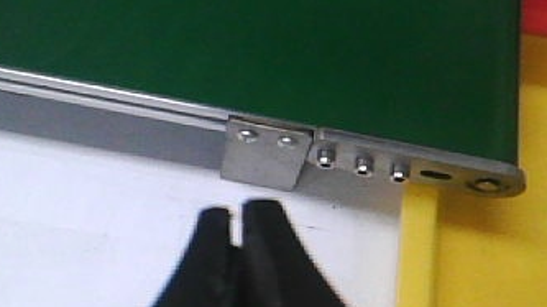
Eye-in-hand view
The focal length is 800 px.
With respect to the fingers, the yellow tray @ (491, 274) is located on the right.
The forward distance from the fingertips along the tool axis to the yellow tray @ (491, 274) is 190 mm.
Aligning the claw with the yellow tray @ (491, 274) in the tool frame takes 109 mm to the right and 142 mm down.
